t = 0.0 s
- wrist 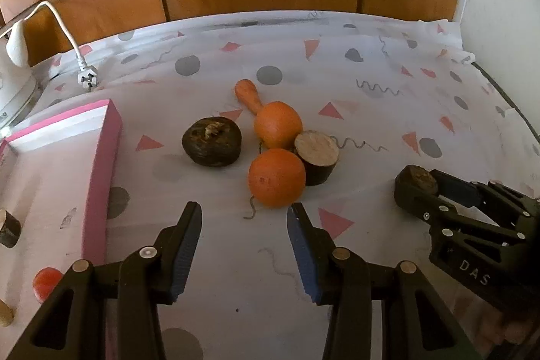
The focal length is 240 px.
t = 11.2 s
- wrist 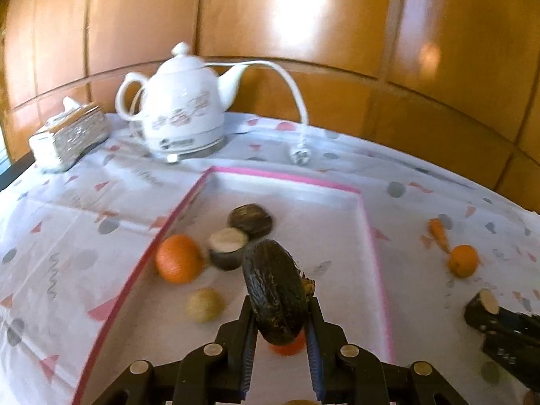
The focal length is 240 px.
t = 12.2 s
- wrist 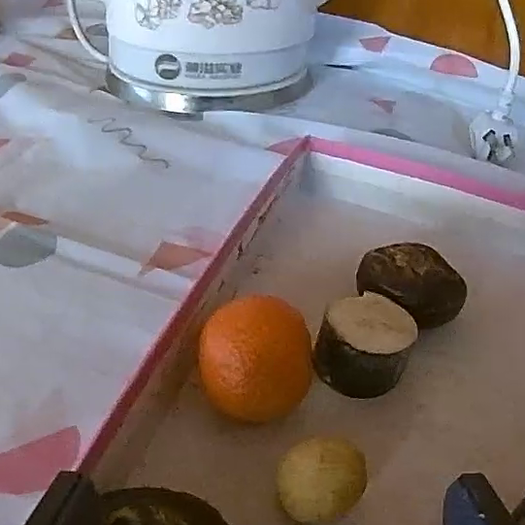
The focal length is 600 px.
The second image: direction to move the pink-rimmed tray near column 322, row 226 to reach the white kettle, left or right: left
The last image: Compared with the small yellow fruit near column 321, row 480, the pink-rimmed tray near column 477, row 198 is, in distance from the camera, farther.
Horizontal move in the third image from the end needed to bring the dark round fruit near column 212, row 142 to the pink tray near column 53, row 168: left.
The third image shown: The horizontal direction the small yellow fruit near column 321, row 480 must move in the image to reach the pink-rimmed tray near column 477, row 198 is right.
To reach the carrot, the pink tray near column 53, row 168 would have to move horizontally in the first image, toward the right.
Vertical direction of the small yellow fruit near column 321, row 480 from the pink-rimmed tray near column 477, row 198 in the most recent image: down
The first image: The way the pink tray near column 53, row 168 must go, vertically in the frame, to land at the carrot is up.
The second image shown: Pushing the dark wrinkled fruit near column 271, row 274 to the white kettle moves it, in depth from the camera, farther
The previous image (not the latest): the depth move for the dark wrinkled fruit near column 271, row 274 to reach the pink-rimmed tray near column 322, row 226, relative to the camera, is farther
